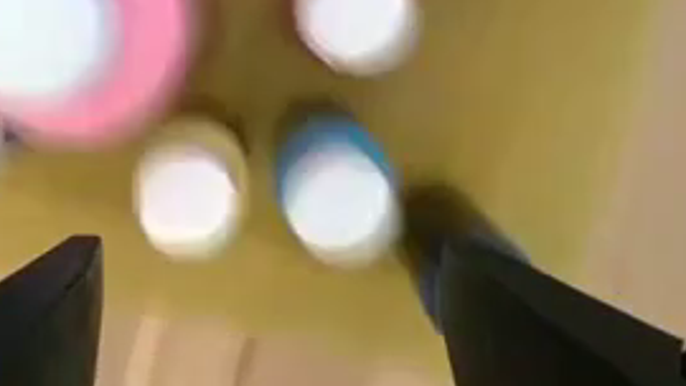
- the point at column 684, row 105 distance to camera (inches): 12.6
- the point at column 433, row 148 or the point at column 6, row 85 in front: point at column 6, row 85
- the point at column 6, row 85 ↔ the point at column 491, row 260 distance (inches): 3.4
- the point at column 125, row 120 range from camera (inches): 6.7
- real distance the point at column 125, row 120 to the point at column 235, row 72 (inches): 5.3
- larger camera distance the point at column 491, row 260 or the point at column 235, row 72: point at column 235, row 72
